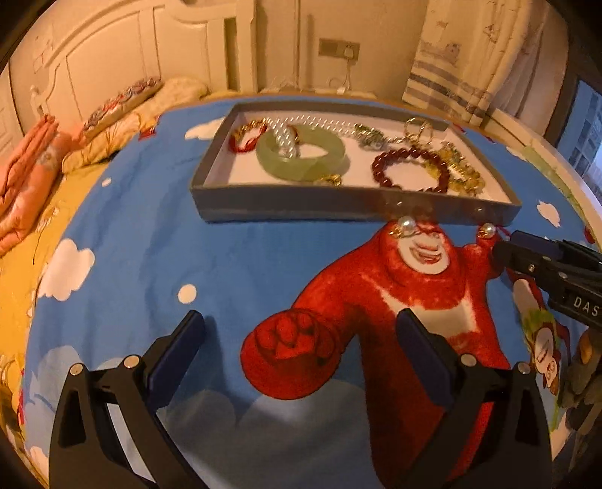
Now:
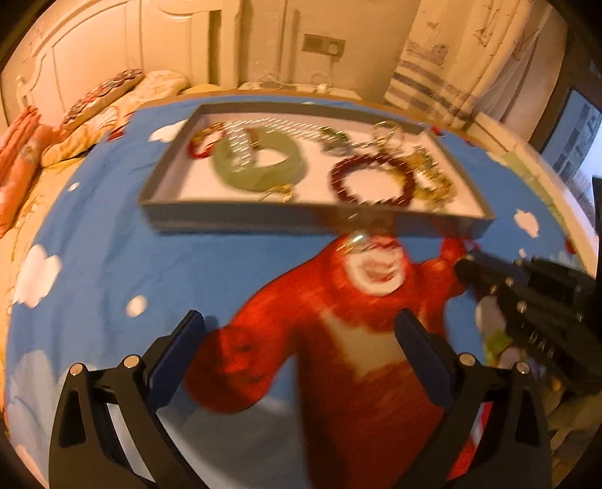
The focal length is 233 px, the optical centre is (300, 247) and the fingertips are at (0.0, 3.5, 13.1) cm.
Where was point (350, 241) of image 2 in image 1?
[399, 226]
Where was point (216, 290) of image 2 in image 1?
[274, 275]
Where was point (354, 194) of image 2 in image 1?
[397, 184]
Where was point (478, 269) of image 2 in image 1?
[514, 249]
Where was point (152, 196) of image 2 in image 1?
[203, 182]
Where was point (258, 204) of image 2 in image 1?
[312, 188]
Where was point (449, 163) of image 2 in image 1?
[475, 156]
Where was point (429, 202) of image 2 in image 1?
[462, 192]
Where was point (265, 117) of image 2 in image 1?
[300, 115]
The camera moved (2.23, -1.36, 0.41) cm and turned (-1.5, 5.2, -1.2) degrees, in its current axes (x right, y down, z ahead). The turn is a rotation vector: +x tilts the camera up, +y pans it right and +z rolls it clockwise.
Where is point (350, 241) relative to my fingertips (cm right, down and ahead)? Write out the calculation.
Same point in image 1: (399, 226)
Lens distortion: too large to triangulate
Estimated depth ≈ 15.5 cm
Right of the camera = (x − centre x) × depth / focal length = (350 − 300) × 15.5 / 233 = 3.3 cm
Down from the camera = (y − centre y) × depth / focal length = (241 − 247) × 15.5 / 233 = -0.4 cm
Offset = (right, down, depth) − fingertips = (3.3, -0.4, 15.5) − (0.0, 3.5, 13.1) = (3.3, -3.9, 2.4) cm
Between the fingers? no
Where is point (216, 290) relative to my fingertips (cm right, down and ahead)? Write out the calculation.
Same point in image 1: (274, 275)
Lens distortion: too large to triangulate
Estimated depth ≈ 12.9 cm
Right of the camera ≈ -4.9 cm
Down from the camera ≈ 2.6 cm
Offset = (right, down, depth) − fingertips = (-4.9, 2.6, 12.9) − (0.0, 3.5, 13.1) = (-4.9, -0.9, -0.2) cm
Between the fingers? maybe
